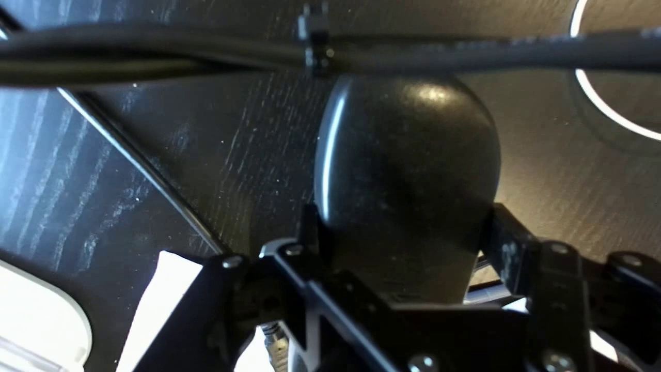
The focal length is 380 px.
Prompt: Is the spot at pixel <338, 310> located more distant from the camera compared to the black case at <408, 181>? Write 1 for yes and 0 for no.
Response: 0

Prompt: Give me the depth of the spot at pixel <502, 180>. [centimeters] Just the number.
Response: 24.4

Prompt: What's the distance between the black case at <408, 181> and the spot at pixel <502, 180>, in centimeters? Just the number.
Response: 12.7

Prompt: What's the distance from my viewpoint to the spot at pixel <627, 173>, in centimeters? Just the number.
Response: 24.6

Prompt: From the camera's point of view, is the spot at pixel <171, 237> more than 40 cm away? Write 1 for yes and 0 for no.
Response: 0

